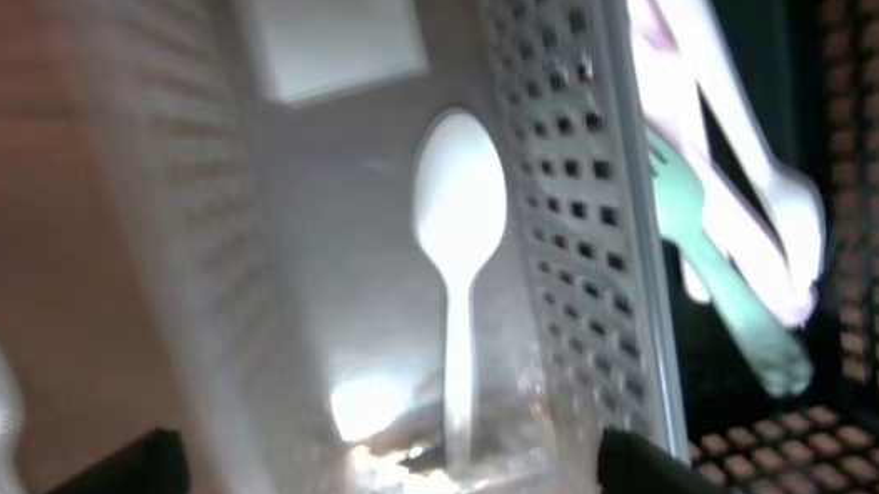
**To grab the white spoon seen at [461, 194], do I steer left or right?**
right

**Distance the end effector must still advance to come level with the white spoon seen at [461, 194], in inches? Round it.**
6

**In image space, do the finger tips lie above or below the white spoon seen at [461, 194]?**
below

